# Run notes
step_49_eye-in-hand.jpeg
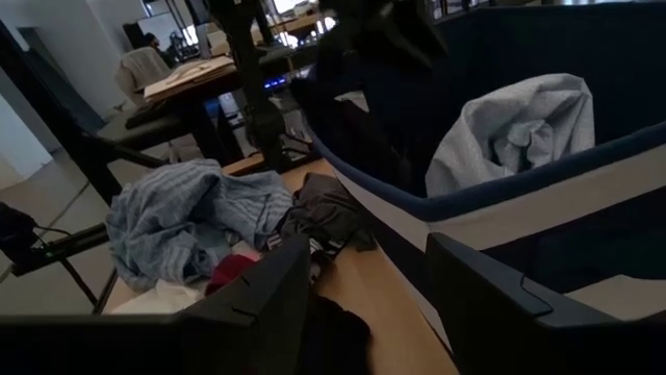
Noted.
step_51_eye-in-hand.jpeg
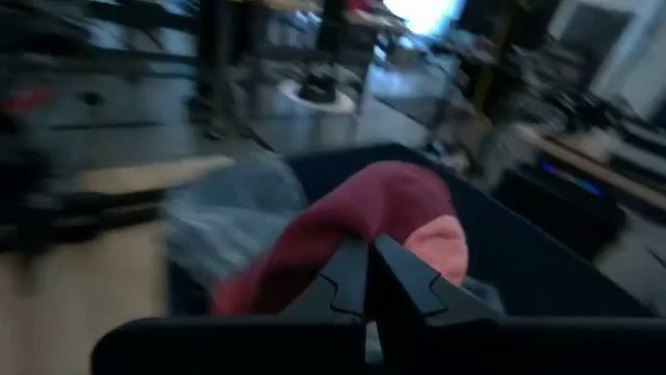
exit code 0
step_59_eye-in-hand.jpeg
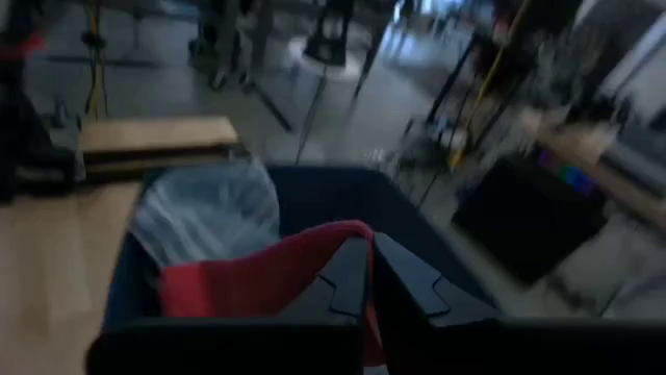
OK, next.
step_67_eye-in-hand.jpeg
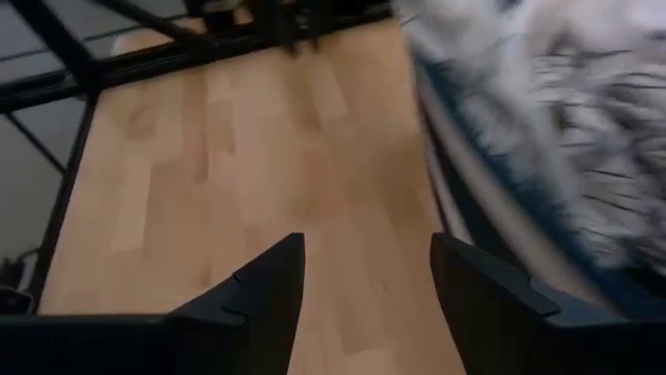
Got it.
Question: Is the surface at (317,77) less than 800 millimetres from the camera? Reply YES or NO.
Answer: YES

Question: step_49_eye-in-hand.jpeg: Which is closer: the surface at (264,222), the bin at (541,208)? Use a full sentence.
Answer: Of the surface at (264,222) and the bin at (541,208), the camera is closer to the bin at (541,208).

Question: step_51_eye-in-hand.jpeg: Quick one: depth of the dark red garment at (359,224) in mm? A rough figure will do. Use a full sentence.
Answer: From the lens, the dark red garment at (359,224) is about 101 millimetres away.

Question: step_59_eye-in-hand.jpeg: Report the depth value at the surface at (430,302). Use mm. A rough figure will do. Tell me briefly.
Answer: The surface at (430,302) is at a depth of 63 millimetres.

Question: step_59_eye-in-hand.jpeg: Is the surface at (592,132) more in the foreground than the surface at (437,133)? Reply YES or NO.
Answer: YES

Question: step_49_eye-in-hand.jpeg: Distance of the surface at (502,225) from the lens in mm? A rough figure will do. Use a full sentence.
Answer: By my estimate, the surface at (502,225) is 146 millimetres from the camera.

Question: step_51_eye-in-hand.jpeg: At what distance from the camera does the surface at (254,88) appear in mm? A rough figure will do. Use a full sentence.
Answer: The range from the camera to the surface at (254,88) is 2623 millimetres.

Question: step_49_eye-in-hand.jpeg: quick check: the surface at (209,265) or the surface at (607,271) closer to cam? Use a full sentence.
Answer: Between the surface at (209,265) and the surface at (607,271), the one that comes first in depth is the surface at (607,271).

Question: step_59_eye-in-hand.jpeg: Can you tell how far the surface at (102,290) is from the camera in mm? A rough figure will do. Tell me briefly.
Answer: The surface at (102,290) is at a depth of 454 millimetres.

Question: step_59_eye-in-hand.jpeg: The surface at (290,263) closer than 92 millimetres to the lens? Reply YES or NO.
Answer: NO

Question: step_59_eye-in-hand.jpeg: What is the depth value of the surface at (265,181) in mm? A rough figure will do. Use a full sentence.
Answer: The distance between the lens and the surface at (265,181) is 339 millimetres.

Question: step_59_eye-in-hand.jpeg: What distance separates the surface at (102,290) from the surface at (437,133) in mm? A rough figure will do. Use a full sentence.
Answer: Measured point to point, the surface at (102,290) and the surface at (437,133) are 2903 millimetres apart.

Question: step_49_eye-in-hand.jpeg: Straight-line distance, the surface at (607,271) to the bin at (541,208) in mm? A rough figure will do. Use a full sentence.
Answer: The vector from the surface at (607,271) to the bin at (541,208) has a length of 76 millimetres.

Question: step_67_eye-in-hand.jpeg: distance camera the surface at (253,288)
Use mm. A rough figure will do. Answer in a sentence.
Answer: The distance from the camera to the surface at (253,288) comes out to 68 millimetres.

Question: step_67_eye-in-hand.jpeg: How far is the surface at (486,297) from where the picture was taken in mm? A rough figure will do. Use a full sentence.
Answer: In camera coordinates, the surface at (486,297) has a depth of 74 millimetres.

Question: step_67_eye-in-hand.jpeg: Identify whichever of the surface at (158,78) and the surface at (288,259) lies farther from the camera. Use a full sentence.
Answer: Between the surface at (158,78) and the surface at (288,259), the object deeper in the scene is the surface at (158,78).

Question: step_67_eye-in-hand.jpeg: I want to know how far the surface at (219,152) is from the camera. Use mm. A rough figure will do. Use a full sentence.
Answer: The distance from the camera to the surface at (219,152) is 500 millimetres.

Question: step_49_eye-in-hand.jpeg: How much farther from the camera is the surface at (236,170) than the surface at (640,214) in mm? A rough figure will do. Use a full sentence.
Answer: The surface at (236,170) sits deeper in the scene than the surface at (640,214), by 675 millimetres.

